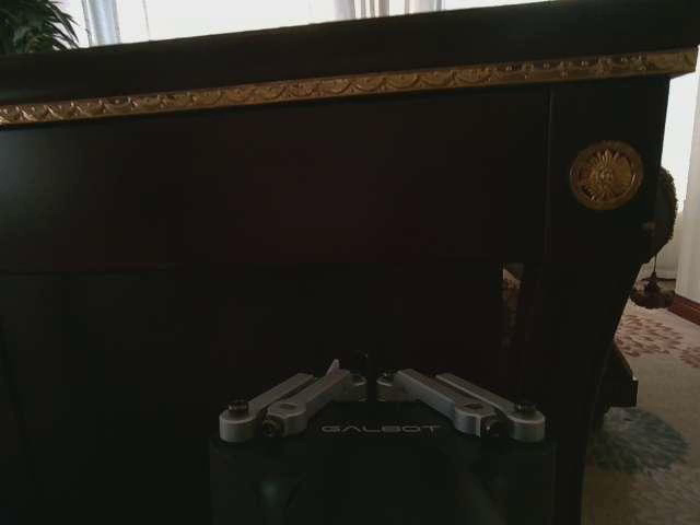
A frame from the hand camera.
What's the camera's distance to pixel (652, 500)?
Maybe 93.3 cm.
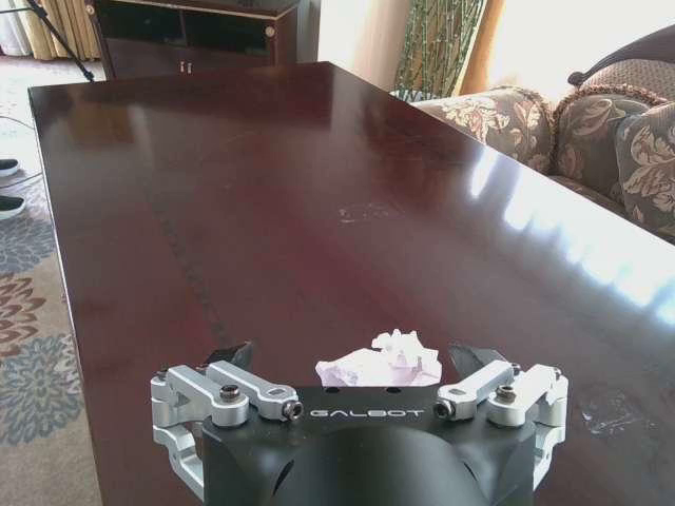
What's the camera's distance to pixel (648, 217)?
Maybe 103.4 cm.
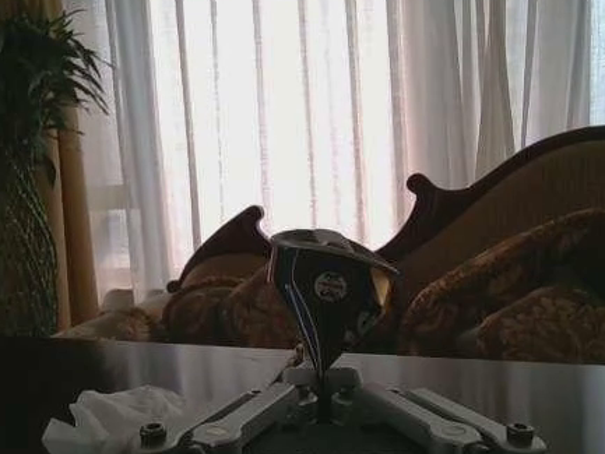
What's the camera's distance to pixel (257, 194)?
Maybe 246.5 cm.
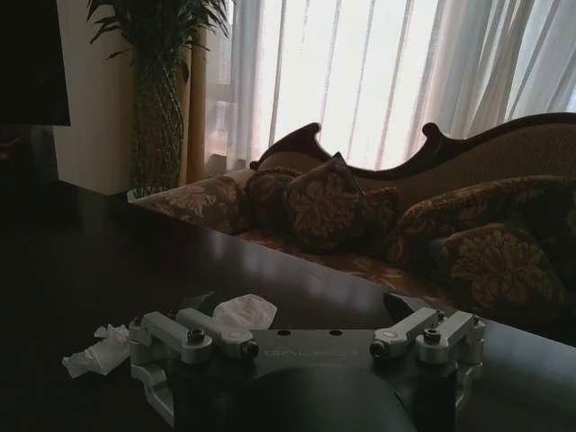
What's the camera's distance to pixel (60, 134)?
Maybe 234.9 cm.
